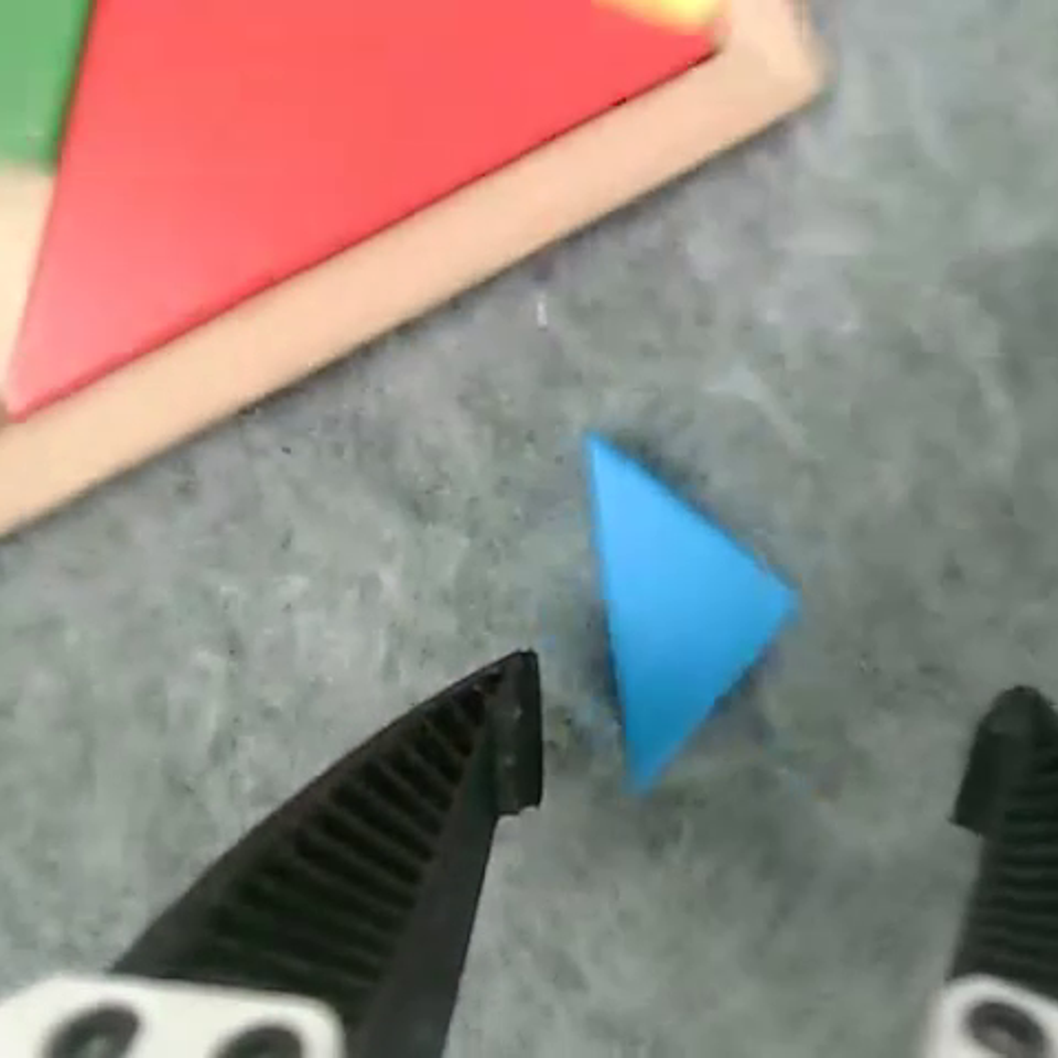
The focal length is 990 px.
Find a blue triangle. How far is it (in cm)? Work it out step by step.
Location: (679, 607)
Edges: (608, 612), (789, 588)
Size in pixels = sqrt((789 - 608)^2 + (612 - 588)^2) = 183 px
True size ≈ 2.5 cm
Distance = focal length * true size / size in pixels = 990 * 2.5 / 183 = 13.5 cm
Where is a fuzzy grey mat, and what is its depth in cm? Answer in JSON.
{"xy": [1032, 397], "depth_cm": 14.4}
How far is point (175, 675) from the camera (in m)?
0.13
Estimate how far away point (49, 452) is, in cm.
11.7
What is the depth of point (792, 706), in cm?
14.4
